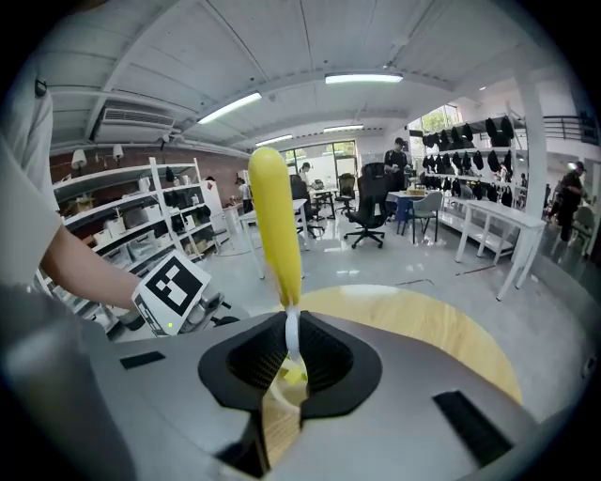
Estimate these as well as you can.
The vector from the spot at pixel column 199, row 259 to the brush located at column 275, row 225 has a length of 2.98 m.
The z-distance from the camera to the brush located at column 275, row 225 is 0.08 m.
The estimated depth of the spot at pixel column 223, row 272 from the camera is 2.01 m.
From the viewpoint of this photo, the spot at pixel column 272, row 232 is 0.08 m away.
The depth offset of the spot at pixel column 190, row 193 relative to the spot at pixel column 377, row 271 is 1.06 m.
The spot at pixel column 178, row 226 is at a depth of 2.02 m.
Between the spot at pixel column 199, row 259 and the spot at pixel column 242, row 286, the one lying at greater depth is the spot at pixel column 199, row 259.
